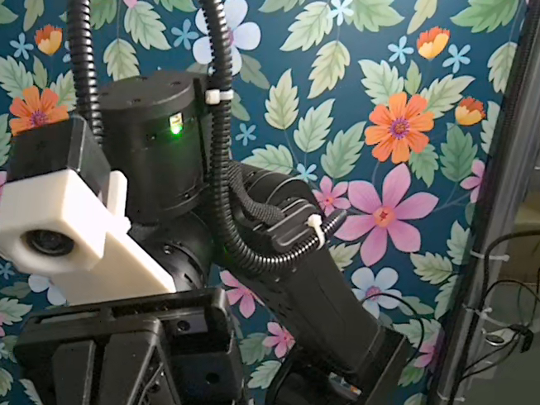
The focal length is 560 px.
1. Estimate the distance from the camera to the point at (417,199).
About 36.0 inches from the camera.
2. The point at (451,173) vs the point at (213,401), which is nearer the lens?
That's the point at (213,401).
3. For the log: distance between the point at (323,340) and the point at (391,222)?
Around 18.9 inches, point to point.
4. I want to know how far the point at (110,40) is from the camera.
Maybe 31.3 inches.
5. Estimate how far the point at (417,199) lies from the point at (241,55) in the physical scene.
My estimate is 13.1 inches.
